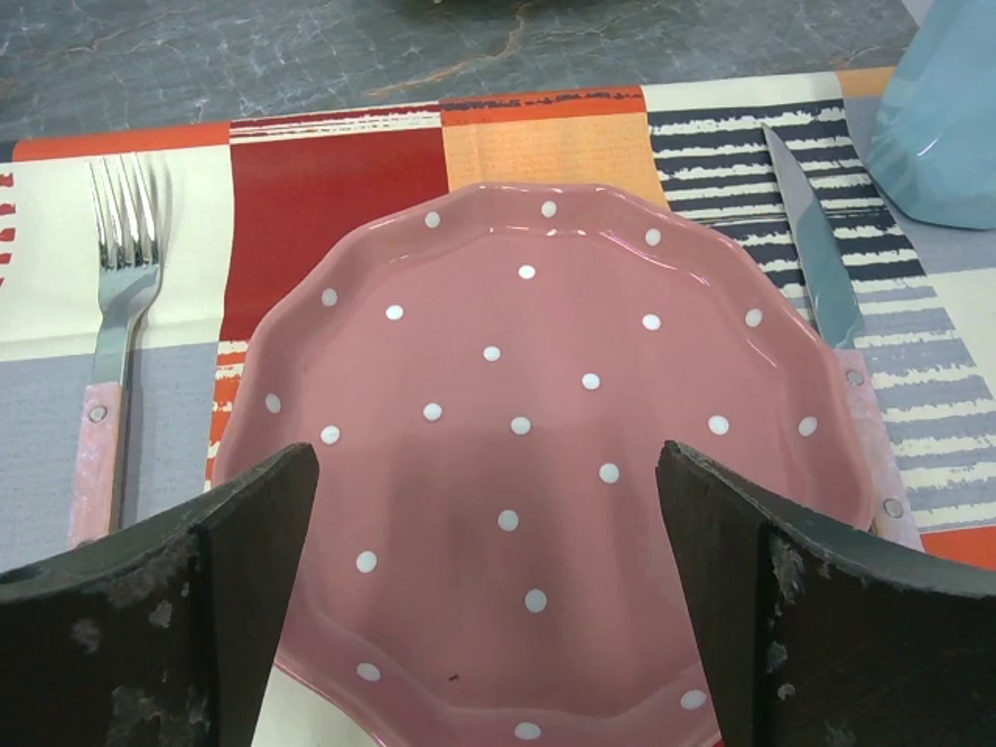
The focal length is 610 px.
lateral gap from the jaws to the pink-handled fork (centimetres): 14.6 to the left
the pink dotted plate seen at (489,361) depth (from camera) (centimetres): 21.3
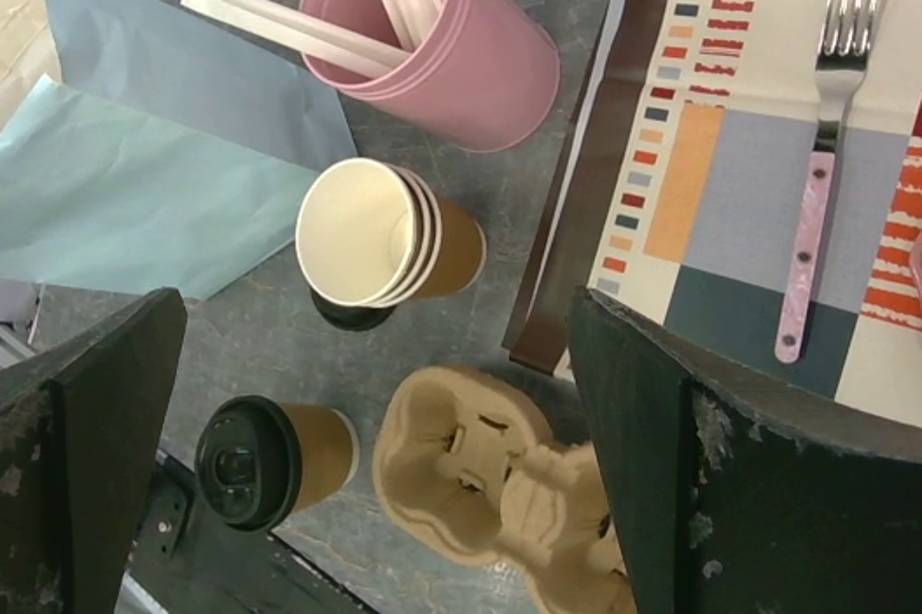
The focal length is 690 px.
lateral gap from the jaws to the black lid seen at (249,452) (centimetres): 8.5 to the left
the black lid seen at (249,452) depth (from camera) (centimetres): 44.4
